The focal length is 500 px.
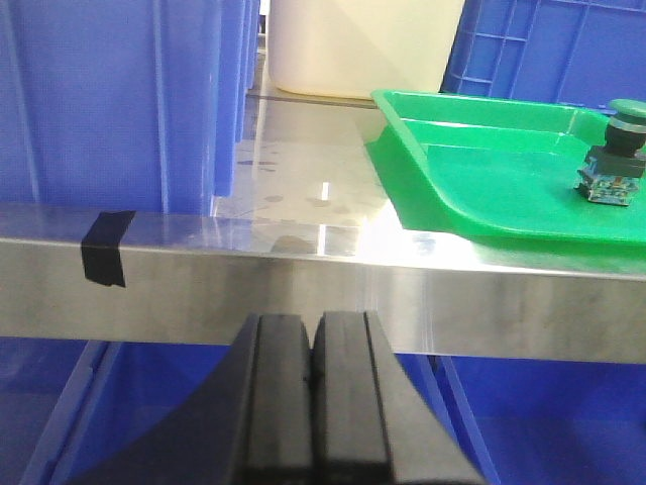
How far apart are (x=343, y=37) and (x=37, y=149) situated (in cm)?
41.2

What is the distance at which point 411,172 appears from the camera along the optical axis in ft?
1.190

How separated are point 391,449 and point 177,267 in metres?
0.184

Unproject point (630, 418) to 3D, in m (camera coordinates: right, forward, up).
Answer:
(0.584, 0.915, -0.362)

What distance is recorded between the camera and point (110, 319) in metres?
0.248

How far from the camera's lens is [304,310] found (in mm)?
251

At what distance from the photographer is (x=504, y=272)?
9.91 inches

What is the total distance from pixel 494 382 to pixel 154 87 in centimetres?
84.5

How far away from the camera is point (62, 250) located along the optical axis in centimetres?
23.1

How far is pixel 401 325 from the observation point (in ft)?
0.853

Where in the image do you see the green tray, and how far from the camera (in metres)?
[474, 182], 0.410 metres

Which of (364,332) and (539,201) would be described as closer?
(364,332)

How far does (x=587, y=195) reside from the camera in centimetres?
39.4

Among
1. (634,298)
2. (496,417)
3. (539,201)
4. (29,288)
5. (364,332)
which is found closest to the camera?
(364,332)

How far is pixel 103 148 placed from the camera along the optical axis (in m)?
0.255

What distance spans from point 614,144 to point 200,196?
0.308 m

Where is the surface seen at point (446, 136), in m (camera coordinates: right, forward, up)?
(0.145, 0.534, 0.090)
